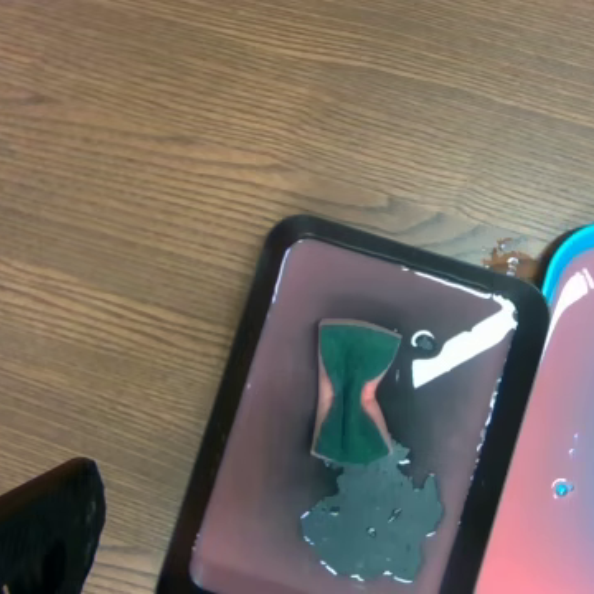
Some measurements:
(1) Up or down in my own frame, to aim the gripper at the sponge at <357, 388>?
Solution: Down.
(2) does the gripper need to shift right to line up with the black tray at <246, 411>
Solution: Nope.
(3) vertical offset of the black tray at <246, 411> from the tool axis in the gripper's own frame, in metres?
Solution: Down 0.160 metres.
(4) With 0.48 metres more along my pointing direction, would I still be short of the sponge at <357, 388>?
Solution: Nope.
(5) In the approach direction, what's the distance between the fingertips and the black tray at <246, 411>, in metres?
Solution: 0.226 metres.
